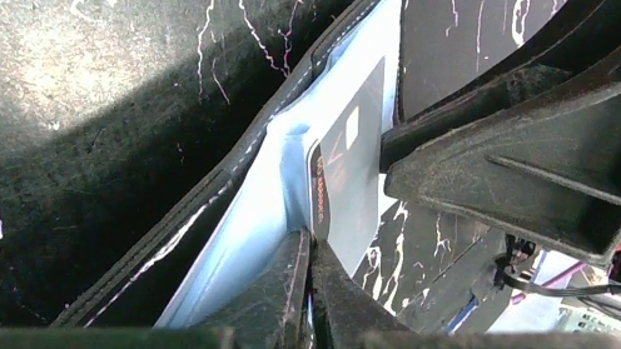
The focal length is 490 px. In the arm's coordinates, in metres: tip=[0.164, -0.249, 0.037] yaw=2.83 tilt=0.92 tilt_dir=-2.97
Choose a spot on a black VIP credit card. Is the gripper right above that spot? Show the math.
Black VIP credit card: pixel (344, 161)
Where the gripper would land: (256, 219)
Offset right in the picture ≈ 0.019 m
Offset up in the picture ≈ 0.022 m
Picture right, in the arm's axes = (cos(yaw), sin(yaw)) = (cos(2.83), sin(2.83)) = (-0.952, 0.307)
Picture up, in the arm's axes = (-sin(yaw), cos(yaw)) = (-0.307, -0.952)
Move = offset right × picture right + offset up × picture up = 0.019 × (-0.952, 0.307) + 0.022 × (-0.307, -0.952) = (-0.025, -0.015) m
New position = tip + move = (0.164, -0.249) + (-0.025, -0.015) = (0.139, -0.264) m
Length of the move = √((-0.025)² + (-0.015)²) = 0.029 m
Lined up (within 0.02 m)? 0.029 ≥ 0.02, so no
